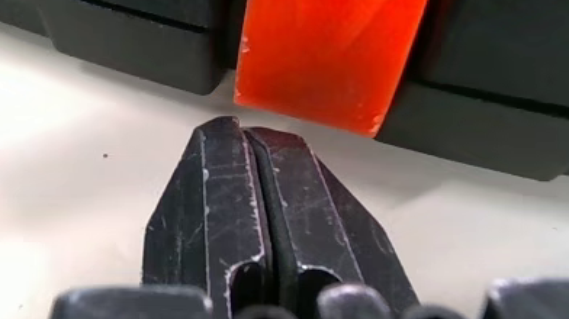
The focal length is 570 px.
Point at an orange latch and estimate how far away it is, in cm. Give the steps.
Position in the image: (333, 18)
Edges: (246, 5), (416, 38)
Size in pixels = √((416 − 246)² + (38 − 5)²) = 173 px
Physical size ≈ 2.8 cm
Distance = focal length × physical size ÷ size in pixels = 570 × 2.8 ÷ 173 = 9.2 cm
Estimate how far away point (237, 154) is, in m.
0.079
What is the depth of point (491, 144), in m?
0.111
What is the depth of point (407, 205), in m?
0.115
